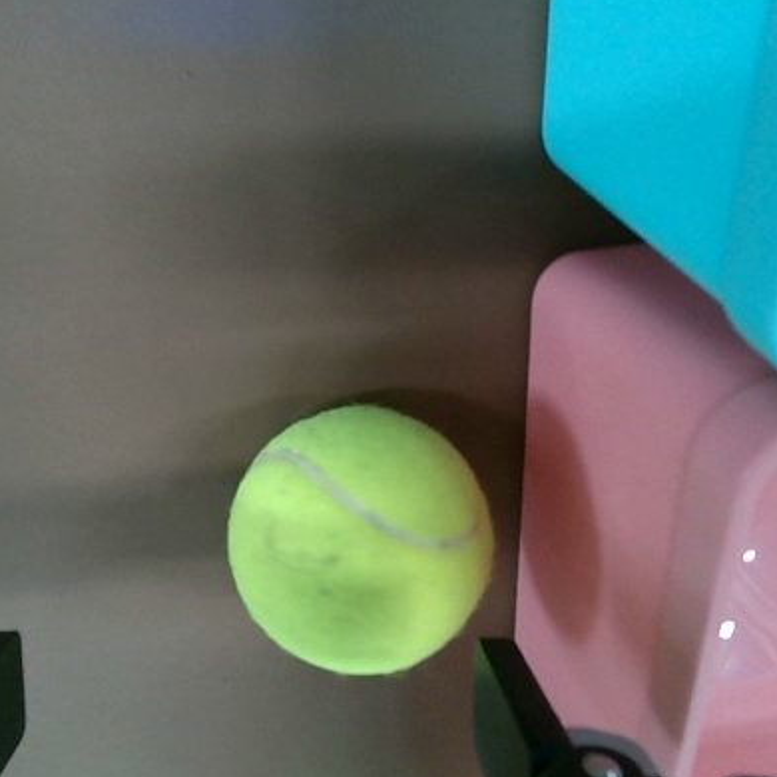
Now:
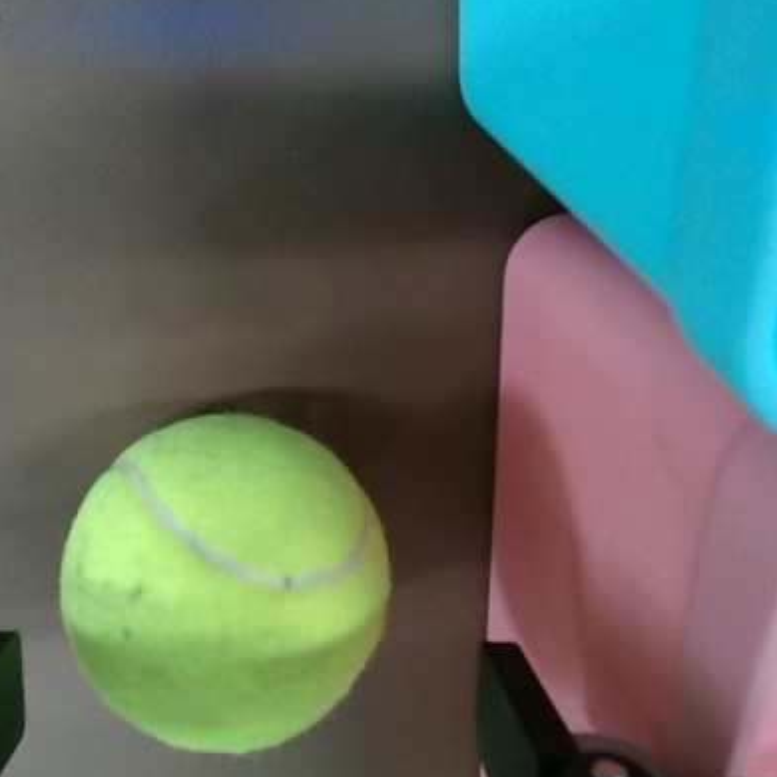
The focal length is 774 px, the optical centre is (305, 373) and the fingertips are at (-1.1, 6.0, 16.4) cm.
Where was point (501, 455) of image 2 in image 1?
[528, 457]
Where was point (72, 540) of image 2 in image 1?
[250, 519]
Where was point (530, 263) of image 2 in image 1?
[556, 288]
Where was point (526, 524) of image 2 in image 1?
[551, 519]
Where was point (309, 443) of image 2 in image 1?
[434, 433]
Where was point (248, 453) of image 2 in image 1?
[397, 444]
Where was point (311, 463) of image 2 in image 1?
[441, 450]
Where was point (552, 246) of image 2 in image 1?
[576, 272]
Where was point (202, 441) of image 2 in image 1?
[358, 435]
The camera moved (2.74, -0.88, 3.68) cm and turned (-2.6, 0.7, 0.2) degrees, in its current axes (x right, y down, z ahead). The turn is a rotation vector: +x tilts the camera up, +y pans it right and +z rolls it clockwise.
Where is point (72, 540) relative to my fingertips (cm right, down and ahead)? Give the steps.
Match in image 1: (250, 519)
Lens distortion: small
Without the rotation = (250, 519) rotated by (2.6, -0.7, -0.2) degrees = (241, 483)
Disparity in x = 241 - 72 = 169 px
Pixels from centre = 241 - 305 = -64 px
Depth = (focal length * move right - pixels from centre * move ahead) / disparity = (774 * 2.74 - (-64) * 3.68) / 169 = (2120.76 - (-235.52)) / 169 = 2356.28 / 169 = 13.9 cm
Right of the camera = (x - centre x) * depth / focal length = (72 - 305) * 13.9 / 774 = -4.2 cm
Down from the camera = (y - centre y) * depth / focal length = (540 - 373) * 13.9 / 774 = 3.0 cm
Offset = (right, down, depth) - fingertips = (-4.2, 3.0, 13.9) - (-1.1, 6.0, 16.4) = (-3.1, -3.0, -2.5) cm
Between the fingers? no
